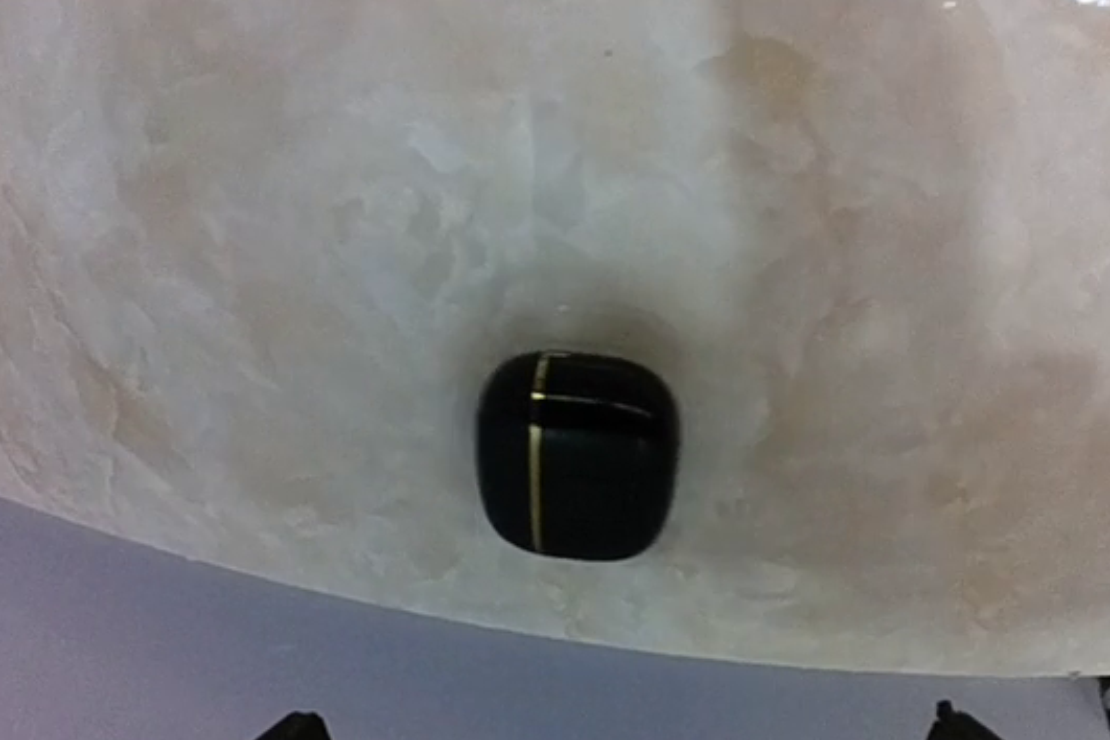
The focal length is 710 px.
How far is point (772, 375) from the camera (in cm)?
15.6
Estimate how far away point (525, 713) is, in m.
0.26
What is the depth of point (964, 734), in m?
0.09
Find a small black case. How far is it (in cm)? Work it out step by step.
Location: (575, 429)
Edges: (477, 444), (676, 467)
Apparent size = sqrt((676 - 477)^2 + (467 - 444)^2) = 200 px
True size: about 4.3 cm
Distance from the camera = focal length * true size / apparent size = 710 * 4.3 / 200 = 15.3 cm
